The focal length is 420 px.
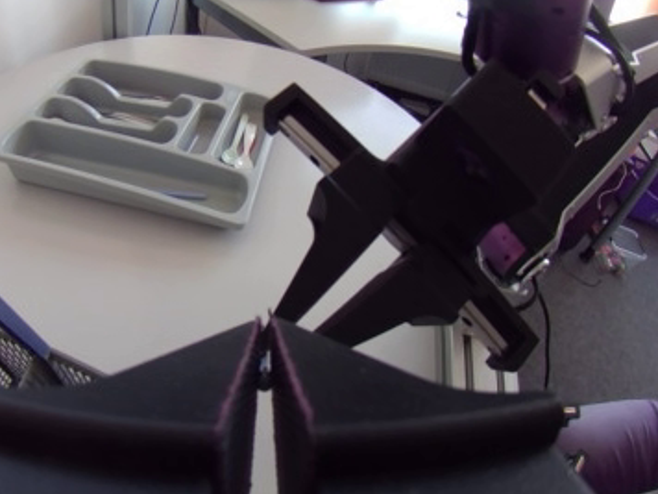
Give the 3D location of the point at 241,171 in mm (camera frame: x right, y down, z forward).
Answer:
(-109, -95, 512)

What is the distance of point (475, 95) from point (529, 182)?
31 mm

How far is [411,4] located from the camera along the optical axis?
135.8 cm

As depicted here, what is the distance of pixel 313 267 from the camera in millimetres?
158

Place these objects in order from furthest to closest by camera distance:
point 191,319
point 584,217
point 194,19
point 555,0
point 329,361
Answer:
point 584,217, point 194,19, point 191,319, point 555,0, point 329,361

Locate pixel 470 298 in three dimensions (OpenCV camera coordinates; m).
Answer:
(0.059, 0.022, 0.167)

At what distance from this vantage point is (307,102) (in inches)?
6.98

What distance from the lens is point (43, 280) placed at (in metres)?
0.38

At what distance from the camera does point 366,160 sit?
0.537 ft

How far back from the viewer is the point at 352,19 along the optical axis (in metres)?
1.09

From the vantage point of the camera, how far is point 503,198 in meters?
0.13

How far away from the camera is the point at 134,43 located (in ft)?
2.48

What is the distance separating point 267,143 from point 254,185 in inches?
3.68

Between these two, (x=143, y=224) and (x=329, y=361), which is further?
(x=143, y=224)

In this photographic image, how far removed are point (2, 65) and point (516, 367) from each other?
1.04 m

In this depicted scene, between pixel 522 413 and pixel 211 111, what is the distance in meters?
0.62

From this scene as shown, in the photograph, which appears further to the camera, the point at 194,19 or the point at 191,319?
the point at 194,19

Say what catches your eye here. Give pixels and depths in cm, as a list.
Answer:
- organizer (135,147): 48.7 cm
